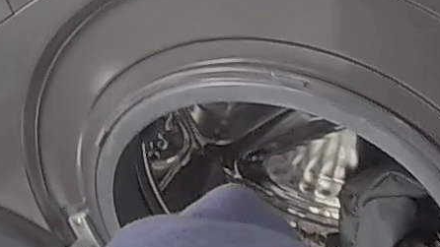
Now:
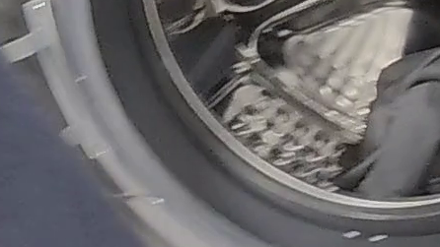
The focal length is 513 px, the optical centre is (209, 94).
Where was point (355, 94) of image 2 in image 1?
[328, 188]
